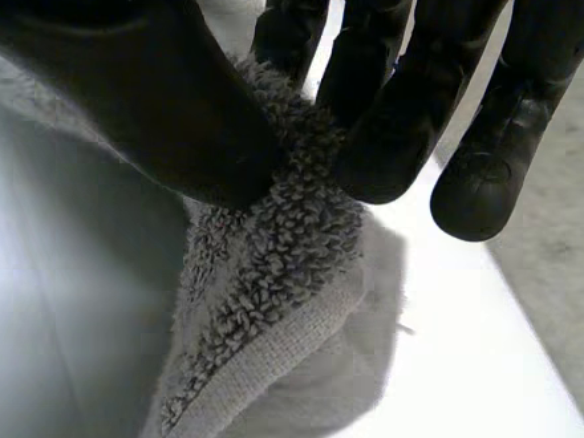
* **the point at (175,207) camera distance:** 29 cm
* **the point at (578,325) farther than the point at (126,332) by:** 35 cm
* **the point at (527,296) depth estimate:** 61 cm
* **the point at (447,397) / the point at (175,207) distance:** 25 cm
